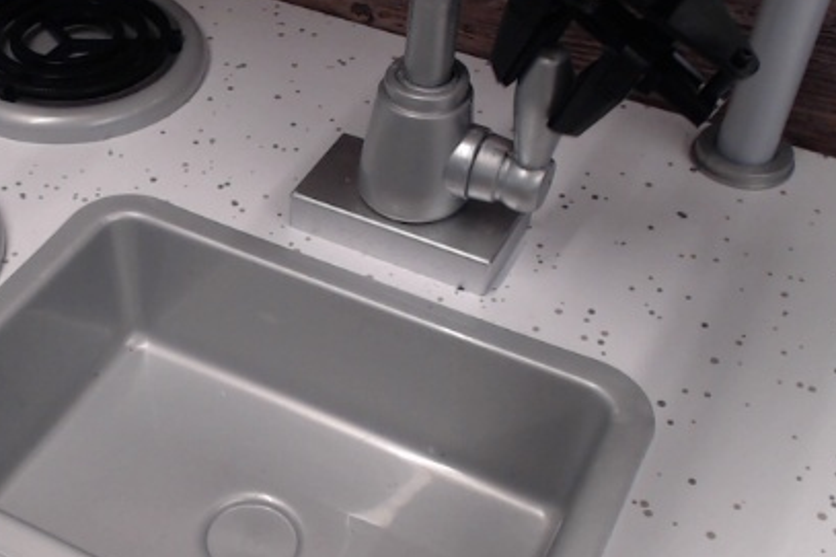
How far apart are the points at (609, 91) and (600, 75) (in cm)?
0.6
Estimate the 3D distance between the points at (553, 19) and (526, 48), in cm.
1.4
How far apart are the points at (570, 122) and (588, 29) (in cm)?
3.4
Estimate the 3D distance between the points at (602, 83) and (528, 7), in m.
0.04
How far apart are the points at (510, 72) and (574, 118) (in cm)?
3.1
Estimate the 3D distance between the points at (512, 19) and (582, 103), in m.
0.04
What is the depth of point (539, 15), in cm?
42.8
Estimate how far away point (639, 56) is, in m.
0.41
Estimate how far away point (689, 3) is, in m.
0.41
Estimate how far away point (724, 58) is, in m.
0.40
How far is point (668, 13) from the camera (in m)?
0.40
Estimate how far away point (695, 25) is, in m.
0.40
